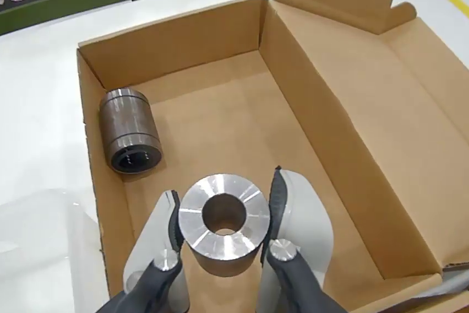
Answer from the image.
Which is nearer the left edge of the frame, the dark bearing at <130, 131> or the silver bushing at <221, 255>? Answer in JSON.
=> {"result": "the dark bearing"}
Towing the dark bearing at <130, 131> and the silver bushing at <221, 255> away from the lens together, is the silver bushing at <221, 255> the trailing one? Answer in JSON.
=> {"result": "yes"}
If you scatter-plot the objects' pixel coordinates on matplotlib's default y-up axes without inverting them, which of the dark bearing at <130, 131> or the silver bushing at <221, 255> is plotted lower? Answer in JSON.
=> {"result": "the dark bearing"}
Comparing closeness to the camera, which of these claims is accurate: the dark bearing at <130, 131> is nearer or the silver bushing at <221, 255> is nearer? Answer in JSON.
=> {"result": "the silver bushing is nearer"}
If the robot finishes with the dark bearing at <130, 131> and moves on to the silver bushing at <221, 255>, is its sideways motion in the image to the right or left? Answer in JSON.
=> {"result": "right"}
